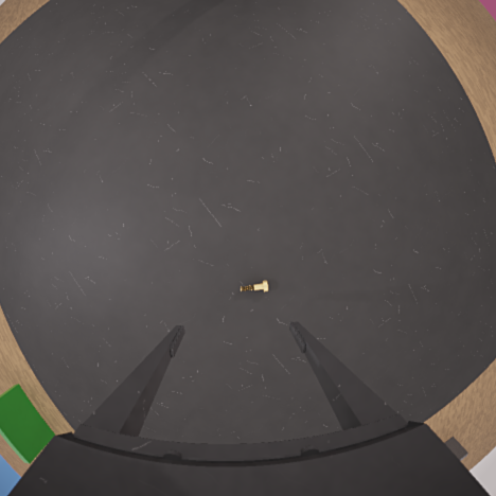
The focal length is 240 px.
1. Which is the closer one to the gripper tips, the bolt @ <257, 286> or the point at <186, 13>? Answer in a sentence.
That's the bolt @ <257, 286>.
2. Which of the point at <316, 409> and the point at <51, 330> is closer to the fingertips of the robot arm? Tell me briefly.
the point at <316, 409>
